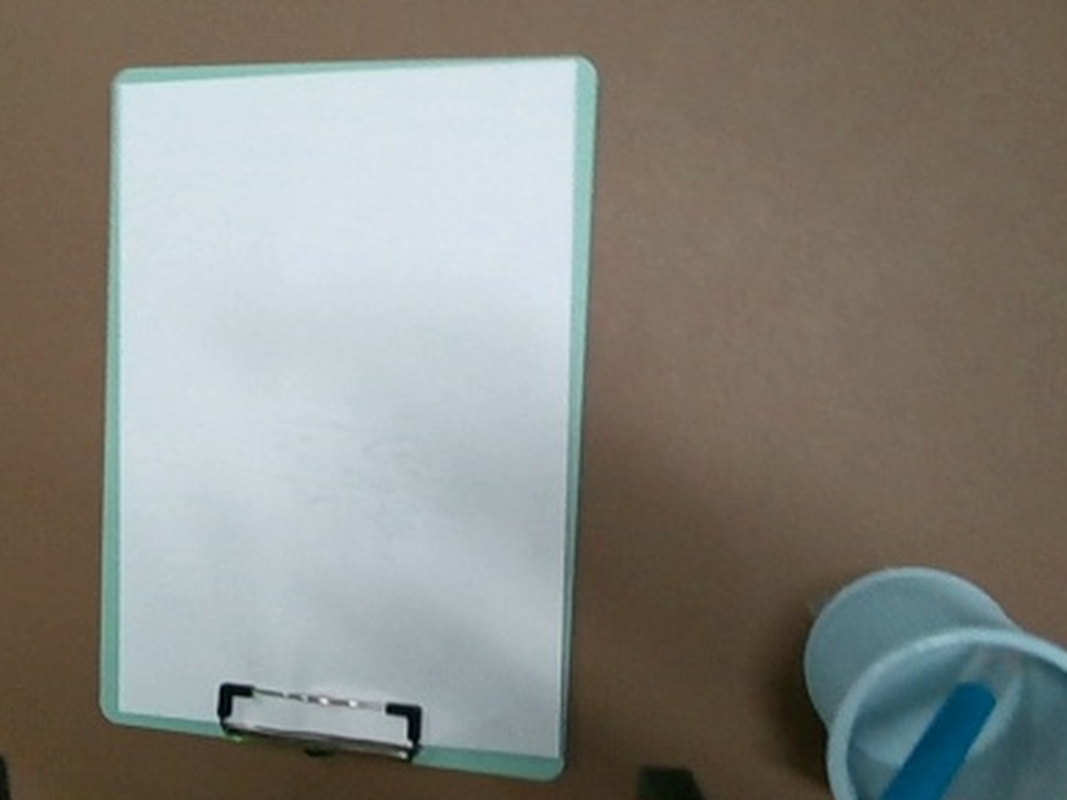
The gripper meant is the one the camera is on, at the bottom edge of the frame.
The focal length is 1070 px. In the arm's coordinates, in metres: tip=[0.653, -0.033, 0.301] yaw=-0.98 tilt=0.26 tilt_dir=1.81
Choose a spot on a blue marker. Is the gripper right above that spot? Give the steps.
Blue marker: at (933, 768)
Where the gripper would land: (541, 521)
Offset right in the picture ≈ 0.137 m
Offset up in the picture ≈ -0.069 m
Picture right, in the arm's axes = (cos(yaw), sin(yaw)) = (cos(-0.98), sin(-0.98)) = (0.557, -0.830)
Picture up, in the arm's axes = (-sin(yaw), cos(yaw)) = (0.830, 0.557)
Move = offset right × picture right + offset up × picture up = 0.137 × (0.557, -0.830) + (-0.069) × (0.830, 0.557) = (0.019, -0.152) m
New position = tip + move = (0.653, -0.033) + (0.019, -0.152) = (0.672, -0.185) m
Distance to move = √(0.019² + (-0.152)²) = 0.153 m
Lined up (within 0.02 m)? 0.153 ≥ 0.02, so no
